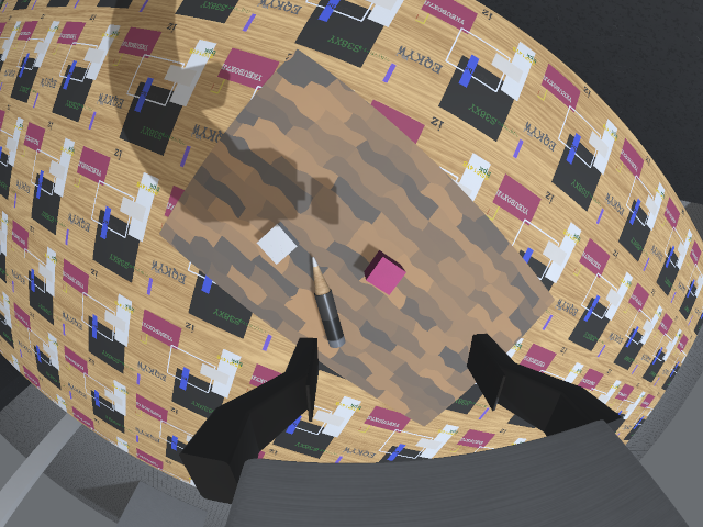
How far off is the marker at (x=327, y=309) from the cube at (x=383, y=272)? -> 6.5 cm
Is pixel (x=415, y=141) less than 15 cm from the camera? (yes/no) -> No
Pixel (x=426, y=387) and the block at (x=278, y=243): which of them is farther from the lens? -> Pixel (x=426, y=387)
